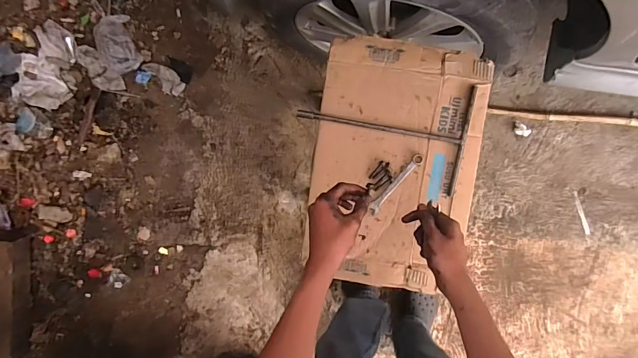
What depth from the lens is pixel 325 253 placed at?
18.56 inches

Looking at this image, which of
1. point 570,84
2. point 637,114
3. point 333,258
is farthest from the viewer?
point 637,114

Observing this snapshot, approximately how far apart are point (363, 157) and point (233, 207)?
1.981ft

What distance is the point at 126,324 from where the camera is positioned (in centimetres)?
120.0

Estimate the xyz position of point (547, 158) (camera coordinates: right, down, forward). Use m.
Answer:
(0.666, -0.059, 1.088)

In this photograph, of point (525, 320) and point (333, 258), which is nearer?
point (333, 258)

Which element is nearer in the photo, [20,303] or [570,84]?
[570,84]

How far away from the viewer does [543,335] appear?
44.26 inches

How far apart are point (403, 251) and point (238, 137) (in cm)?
65.3

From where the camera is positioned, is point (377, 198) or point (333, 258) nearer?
point (333, 258)

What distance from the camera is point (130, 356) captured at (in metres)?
1.23

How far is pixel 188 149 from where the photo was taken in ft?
3.70

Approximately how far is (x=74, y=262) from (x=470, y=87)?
3.986ft

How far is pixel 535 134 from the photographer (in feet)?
3.55

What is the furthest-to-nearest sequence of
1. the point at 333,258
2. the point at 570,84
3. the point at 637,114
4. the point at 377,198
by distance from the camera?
the point at 637,114 > the point at 570,84 > the point at 377,198 > the point at 333,258

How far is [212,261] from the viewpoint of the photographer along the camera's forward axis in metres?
1.18

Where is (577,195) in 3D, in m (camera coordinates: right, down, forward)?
(0.749, 0.047, 1.082)

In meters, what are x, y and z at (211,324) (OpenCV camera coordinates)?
(-0.342, 0.463, 1.185)

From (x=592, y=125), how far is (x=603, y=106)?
5.8cm

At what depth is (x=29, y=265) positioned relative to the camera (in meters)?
1.12

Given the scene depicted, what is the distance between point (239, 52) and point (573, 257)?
45.57 inches

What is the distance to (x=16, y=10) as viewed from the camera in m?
1.02

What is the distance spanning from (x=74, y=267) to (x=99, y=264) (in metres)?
0.07
